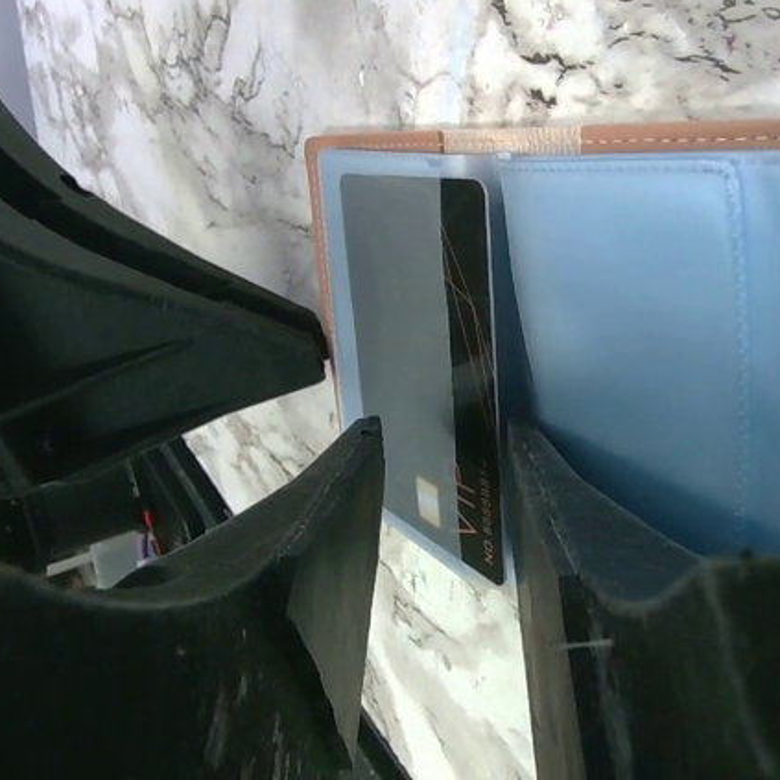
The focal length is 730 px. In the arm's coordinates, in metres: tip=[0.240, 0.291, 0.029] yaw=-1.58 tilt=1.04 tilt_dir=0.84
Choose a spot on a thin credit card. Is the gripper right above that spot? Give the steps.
Thin credit card: at (415, 231)
Spot straight below the gripper: (462, 431)
Gap right in the picture ≈ -0.012 m
Gap up in the picture ≈ 0.041 m
Picture right, in the arm's axes = (cos(yaw), sin(yaw)) = (cos(-1.58), sin(-1.58)) = (-0.009, -1.000)
Picture up, in the arm's axes = (-sin(yaw), cos(yaw)) = (1.000, -0.009)
Move = gap right · picture right + gap up · picture up = -0.012 · (-0.009, -1.000) + 0.041 · (1.000, -0.009) = (0.041, 0.012) m
Target = tip + move = (0.240, 0.291) + (0.041, 0.012) = (0.281, 0.303) m
Distance to move = √(0.041² + 0.012²) = 0.043 m
Lined up (within 0.02 m)? 0.043 ≥ 0.02, so no
